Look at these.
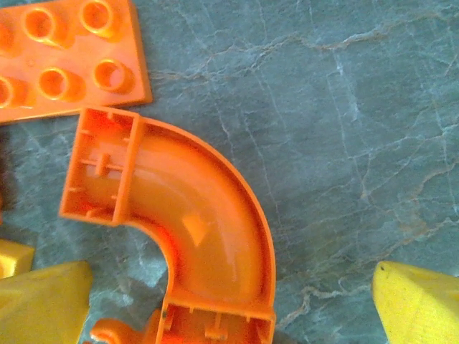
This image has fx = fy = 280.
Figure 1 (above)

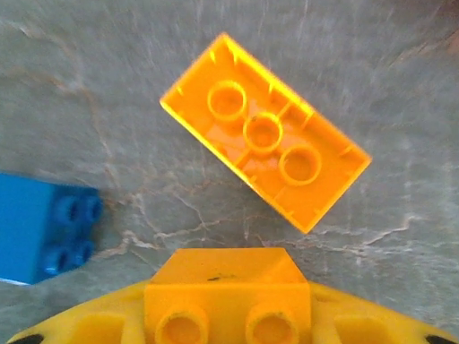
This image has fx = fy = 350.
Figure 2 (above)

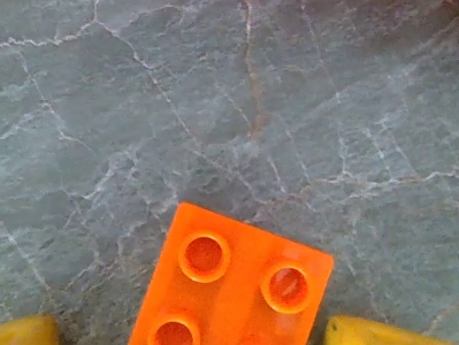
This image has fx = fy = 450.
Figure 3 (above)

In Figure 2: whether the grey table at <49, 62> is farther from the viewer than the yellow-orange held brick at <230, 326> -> Yep.
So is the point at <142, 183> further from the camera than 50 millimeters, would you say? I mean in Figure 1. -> Yep.
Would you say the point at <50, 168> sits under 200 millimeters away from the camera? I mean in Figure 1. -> Yep.
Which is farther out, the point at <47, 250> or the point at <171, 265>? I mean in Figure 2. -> point at <47, 250>
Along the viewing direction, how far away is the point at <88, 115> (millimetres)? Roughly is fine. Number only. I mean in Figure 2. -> 142
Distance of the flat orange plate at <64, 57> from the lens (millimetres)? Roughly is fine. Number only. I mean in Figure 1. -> 83
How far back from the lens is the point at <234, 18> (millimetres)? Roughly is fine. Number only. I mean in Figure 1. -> 91
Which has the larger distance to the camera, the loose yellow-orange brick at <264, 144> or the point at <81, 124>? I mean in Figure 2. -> point at <81, 124>
